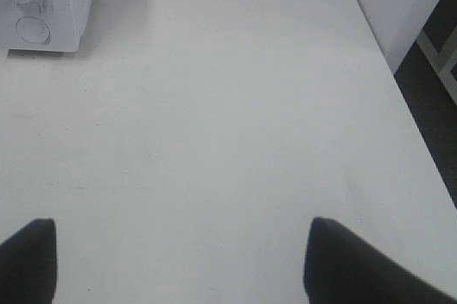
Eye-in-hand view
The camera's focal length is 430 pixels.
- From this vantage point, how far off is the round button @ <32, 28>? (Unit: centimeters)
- 48.2 centimeters
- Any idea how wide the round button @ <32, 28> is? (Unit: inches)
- 1.4 inches
